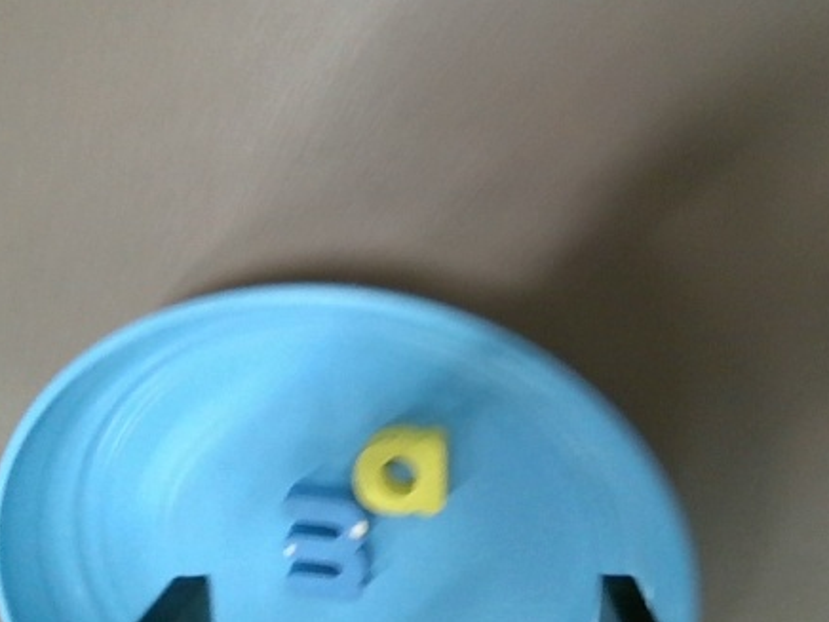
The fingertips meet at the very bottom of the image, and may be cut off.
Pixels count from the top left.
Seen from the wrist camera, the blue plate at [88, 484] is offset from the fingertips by 95 millimetres left.
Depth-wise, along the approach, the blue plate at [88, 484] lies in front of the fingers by 48 millimetres.
